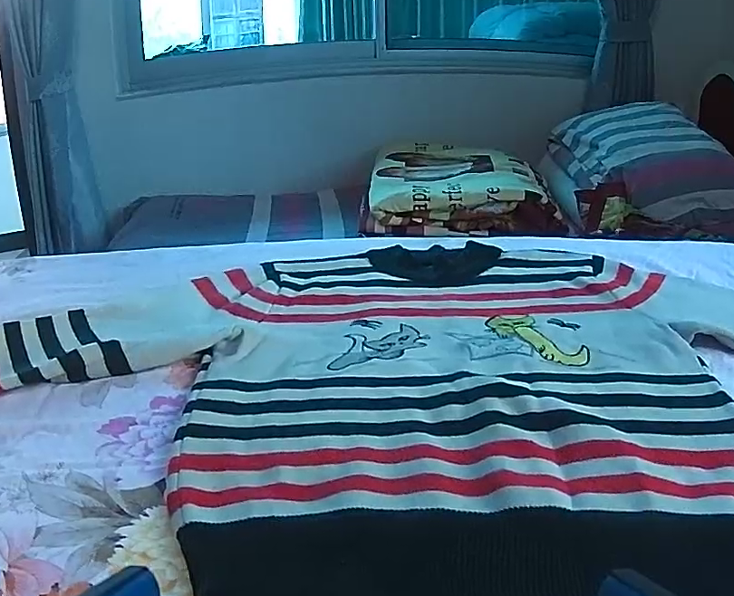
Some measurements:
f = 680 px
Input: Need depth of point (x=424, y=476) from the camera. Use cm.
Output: around 43.0 cm
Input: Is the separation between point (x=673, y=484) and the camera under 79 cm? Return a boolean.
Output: true
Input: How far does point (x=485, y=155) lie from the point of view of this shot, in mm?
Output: around 1897 mm
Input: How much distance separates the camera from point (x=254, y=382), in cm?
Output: around 54.6 cm
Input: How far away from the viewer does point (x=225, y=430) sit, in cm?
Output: around 48.1 cm
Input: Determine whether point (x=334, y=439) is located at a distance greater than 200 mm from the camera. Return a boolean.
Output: true
